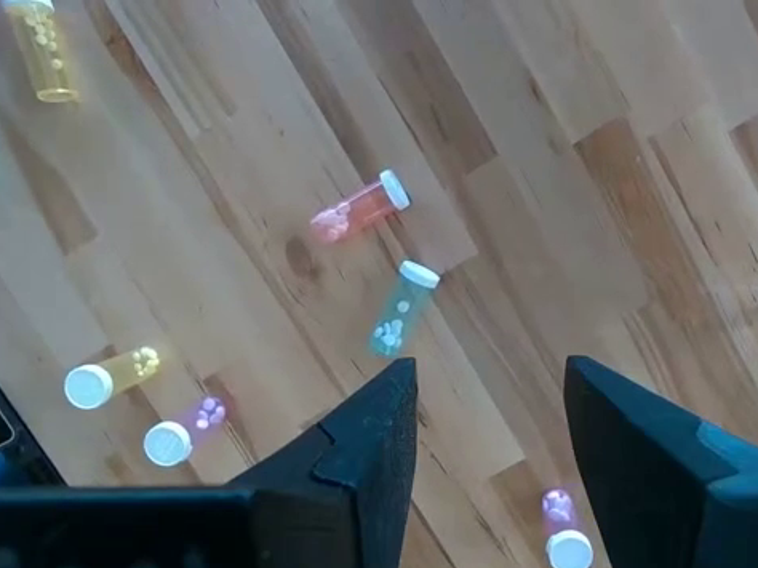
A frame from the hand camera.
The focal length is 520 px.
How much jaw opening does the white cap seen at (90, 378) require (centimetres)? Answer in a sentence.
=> Side to side, the width of the white cap seen at (90, 378) is about 2.8 centimeters.
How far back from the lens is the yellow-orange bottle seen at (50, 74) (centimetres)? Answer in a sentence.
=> From the lens, the yellow-orange bottle seen at (50, 74) is about 34.6 centimeters away.
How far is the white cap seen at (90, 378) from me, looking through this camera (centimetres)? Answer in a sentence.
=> Relative to the camera, the white cap seen at (90, 378) sits at a depth of 31.3 centimeters.
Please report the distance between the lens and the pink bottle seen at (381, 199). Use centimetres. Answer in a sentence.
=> The distance between the camera and the pink bottle seen at (381, 199) comes out to 34.8 centimeters.
